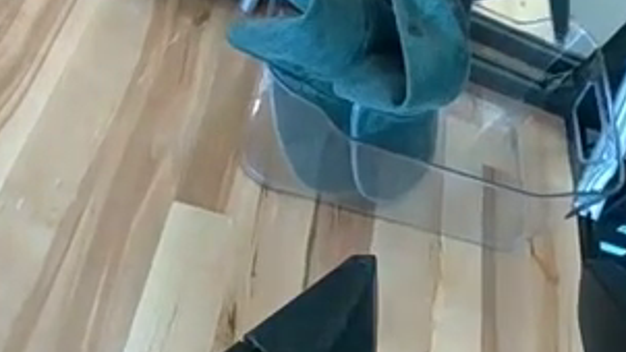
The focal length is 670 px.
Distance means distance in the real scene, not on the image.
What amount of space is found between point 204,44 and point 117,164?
0.399ft

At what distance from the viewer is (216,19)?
0.525m

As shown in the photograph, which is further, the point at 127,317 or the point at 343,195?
the point at 343,195

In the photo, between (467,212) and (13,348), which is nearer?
(13,348)

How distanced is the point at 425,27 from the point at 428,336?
0.210 metres

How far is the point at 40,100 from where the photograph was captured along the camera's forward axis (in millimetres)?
443

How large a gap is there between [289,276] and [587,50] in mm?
338

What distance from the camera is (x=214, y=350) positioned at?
39.5 cm

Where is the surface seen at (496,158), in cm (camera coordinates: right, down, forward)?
(15.5, -1.5, 55.3)

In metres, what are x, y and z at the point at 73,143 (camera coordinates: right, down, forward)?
(-0.141, -0.019, 0.435)

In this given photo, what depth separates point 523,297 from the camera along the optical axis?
1.593 feet

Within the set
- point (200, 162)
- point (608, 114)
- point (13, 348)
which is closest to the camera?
point (13, 348)

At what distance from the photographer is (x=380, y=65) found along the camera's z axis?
1.209ft

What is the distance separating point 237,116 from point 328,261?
0.399ft

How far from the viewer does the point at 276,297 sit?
424 millimetres

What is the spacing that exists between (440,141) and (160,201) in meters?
0.225

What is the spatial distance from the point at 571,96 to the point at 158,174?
1.221 feet

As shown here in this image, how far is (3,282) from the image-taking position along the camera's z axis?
0.381 m

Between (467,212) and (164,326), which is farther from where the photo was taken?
(467,212)

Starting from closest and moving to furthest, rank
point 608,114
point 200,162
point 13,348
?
1. point 13,348
2. point 200,162
3. point 608,114

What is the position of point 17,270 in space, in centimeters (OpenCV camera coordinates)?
(-15.3, 5.0, 38.6)

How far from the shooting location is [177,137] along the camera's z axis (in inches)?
18.15

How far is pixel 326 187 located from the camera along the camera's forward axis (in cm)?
47.0
